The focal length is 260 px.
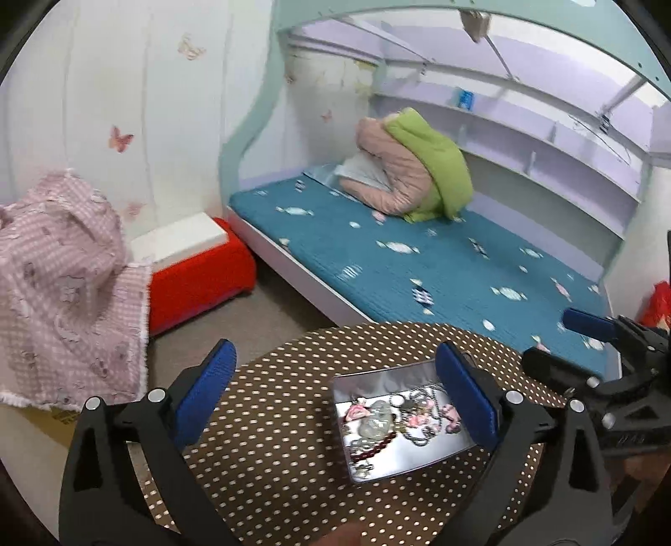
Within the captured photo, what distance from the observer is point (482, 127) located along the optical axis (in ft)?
3.830

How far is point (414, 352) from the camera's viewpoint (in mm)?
302

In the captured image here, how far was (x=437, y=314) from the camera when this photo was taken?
744 mm

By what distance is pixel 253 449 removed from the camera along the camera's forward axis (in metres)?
0.191

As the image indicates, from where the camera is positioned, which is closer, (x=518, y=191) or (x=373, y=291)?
(x=373, y=291)

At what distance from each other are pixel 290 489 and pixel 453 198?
131.6 cm

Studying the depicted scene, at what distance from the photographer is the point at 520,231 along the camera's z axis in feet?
4.190

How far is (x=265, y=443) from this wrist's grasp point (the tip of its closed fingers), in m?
0.160

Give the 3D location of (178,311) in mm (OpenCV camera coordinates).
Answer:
(-702, 181, 983)

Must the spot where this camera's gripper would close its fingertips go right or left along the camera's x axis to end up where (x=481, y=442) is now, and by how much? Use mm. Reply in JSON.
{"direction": "right", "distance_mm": 48}

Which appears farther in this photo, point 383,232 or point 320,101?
point 320,101

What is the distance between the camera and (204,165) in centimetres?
108.5

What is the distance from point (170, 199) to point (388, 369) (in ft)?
4.173

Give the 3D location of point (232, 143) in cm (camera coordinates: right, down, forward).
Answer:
(-52.3, -64.4, 111.7)

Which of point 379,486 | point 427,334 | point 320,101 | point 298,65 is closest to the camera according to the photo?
point 379,486

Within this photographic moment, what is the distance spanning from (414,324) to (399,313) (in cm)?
41.2

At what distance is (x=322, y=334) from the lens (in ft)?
1.024

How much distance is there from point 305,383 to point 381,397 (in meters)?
0.082

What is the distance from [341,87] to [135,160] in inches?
50.41

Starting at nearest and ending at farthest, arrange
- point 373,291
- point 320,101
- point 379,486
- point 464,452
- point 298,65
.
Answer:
point 379,486
point 464,452
point 373,291
point 298,65
point 320,101

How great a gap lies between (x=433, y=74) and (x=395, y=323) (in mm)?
1715

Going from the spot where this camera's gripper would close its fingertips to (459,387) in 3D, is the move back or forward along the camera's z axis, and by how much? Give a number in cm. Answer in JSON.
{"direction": "back", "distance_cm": 4.6}

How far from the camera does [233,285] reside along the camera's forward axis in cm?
116.6

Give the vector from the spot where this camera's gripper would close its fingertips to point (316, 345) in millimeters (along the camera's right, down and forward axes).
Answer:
(-23, 56, 168)

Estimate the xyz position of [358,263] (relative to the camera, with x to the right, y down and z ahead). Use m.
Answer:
(0.079, -0.022, 0.912)

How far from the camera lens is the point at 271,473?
0.571 feet

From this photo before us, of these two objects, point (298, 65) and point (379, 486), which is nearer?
point (379, 486)
